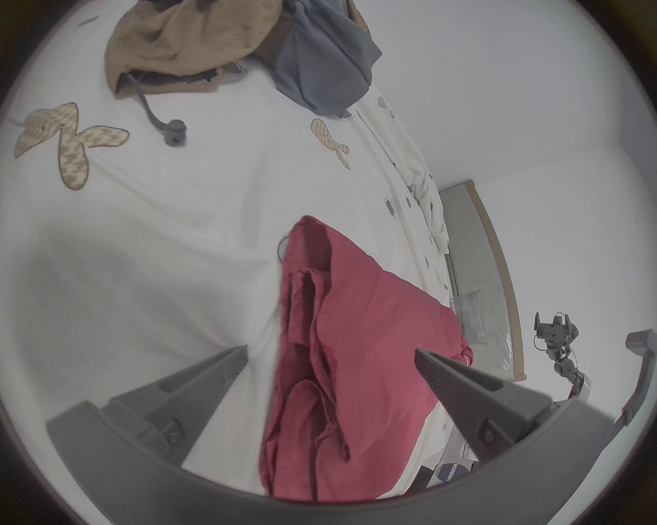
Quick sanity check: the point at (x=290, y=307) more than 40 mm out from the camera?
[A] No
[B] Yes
[B] Yes
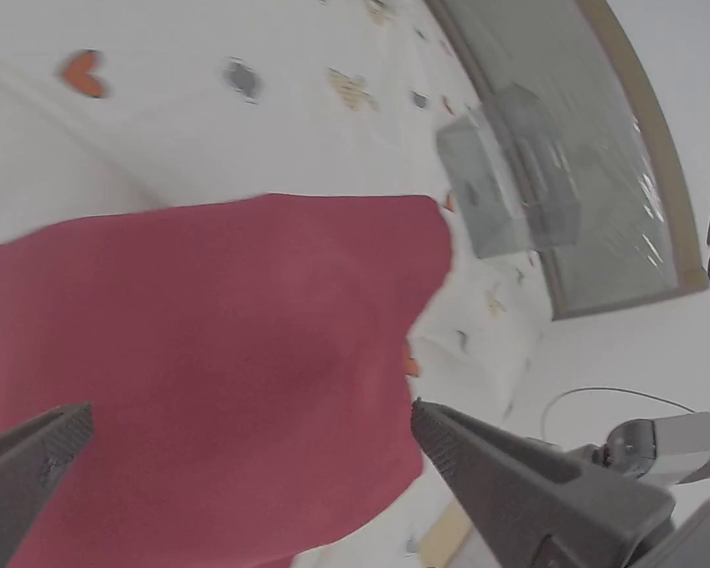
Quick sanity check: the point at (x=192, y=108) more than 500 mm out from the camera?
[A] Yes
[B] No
[B] No
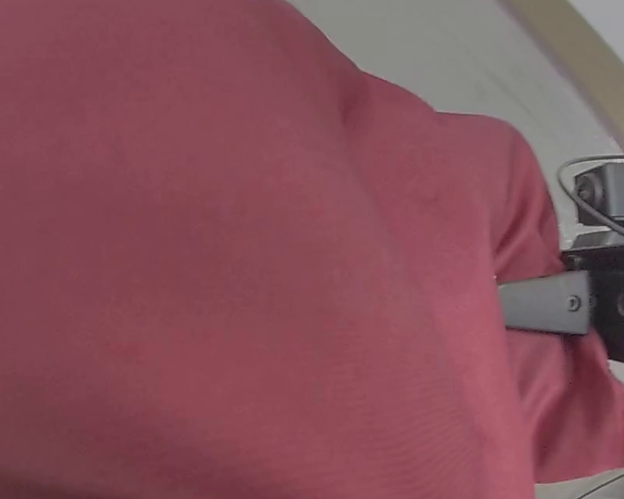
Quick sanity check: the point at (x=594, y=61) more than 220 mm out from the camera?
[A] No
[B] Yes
[B] Yes
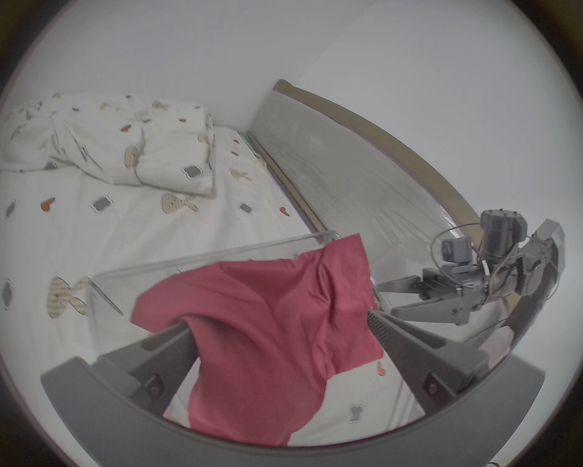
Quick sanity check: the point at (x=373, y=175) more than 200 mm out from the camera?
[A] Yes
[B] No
[A] Yes
